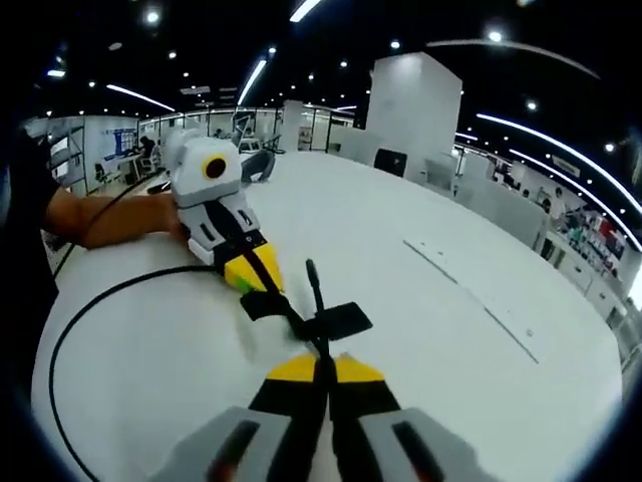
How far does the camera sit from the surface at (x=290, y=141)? Depth: 625.3 cm.
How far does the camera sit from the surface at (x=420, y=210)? Depth: 55.0 cm.
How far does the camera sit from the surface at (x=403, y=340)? Depth: 17.2 cm.
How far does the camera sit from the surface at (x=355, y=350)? Depth: 15.9 cm.
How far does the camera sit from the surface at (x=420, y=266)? Depth: 28.7 cm.
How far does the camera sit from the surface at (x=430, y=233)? Depth: 40.5 cm.
